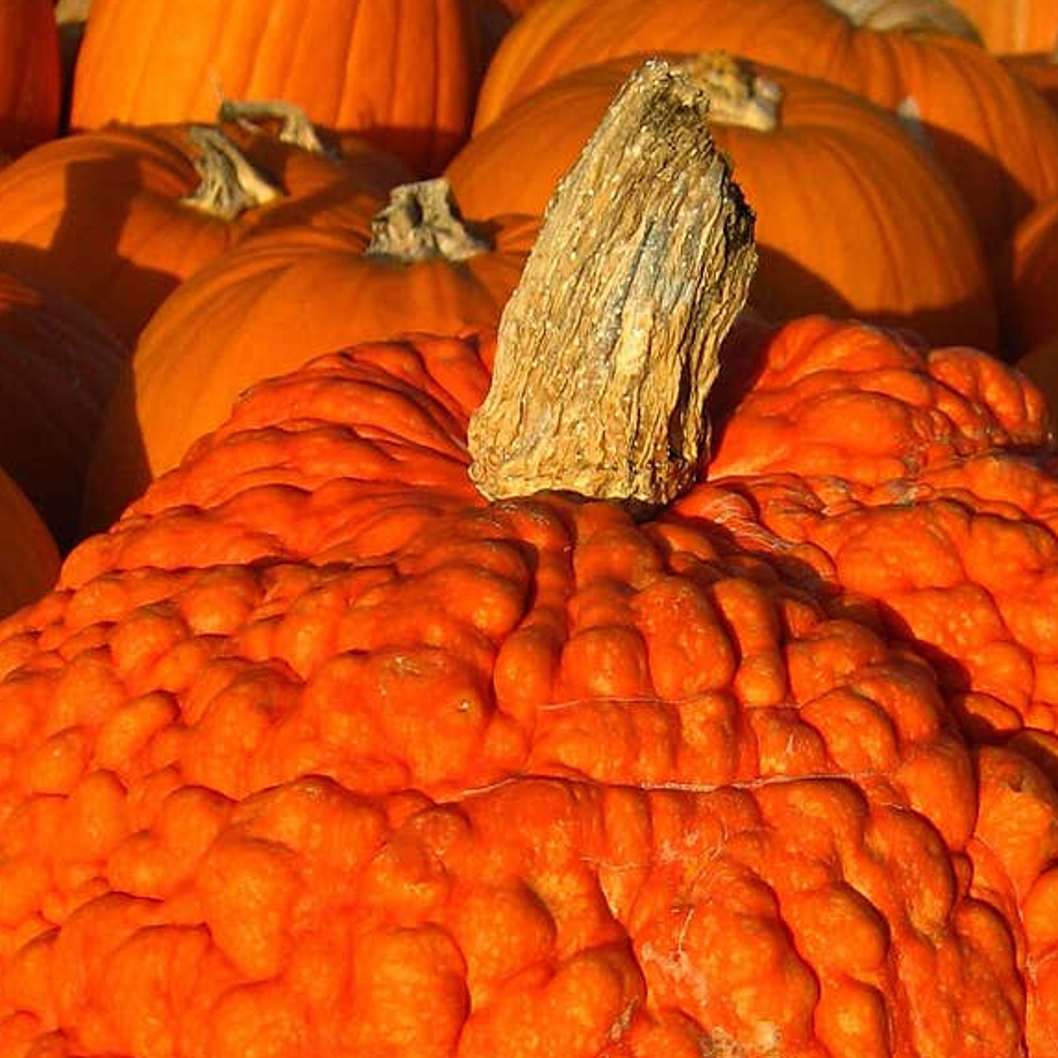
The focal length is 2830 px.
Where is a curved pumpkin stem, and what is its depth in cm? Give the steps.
Location: (620, 307)
Opposite edges: (566, 487), (690, 78)
Apparent span = √((690 - 566)² + (487 - 78)²) = 427 px
Real span ≈ 12.2 cm
Distance = focal length × real span / apparent span = 2830 × 12.2 / 427 = 80.9 cm
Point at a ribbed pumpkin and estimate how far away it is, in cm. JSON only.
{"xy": [809, 43], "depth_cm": 135.9}
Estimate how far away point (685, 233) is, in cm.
80.4
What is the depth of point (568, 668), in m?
0.740
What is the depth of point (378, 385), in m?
0.845
